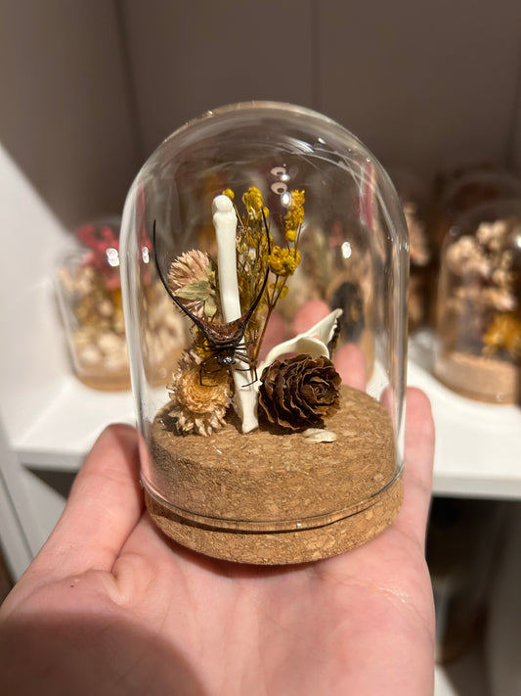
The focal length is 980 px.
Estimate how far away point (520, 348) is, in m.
0.327
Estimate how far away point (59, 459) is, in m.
0.313
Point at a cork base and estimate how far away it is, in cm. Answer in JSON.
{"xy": [282, 539], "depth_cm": 22.8}
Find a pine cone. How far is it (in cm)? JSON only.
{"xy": [299, 392], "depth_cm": 23.2}
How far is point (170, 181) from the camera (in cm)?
25.9
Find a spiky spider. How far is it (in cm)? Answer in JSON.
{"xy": [221, 333], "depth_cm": 23.6}
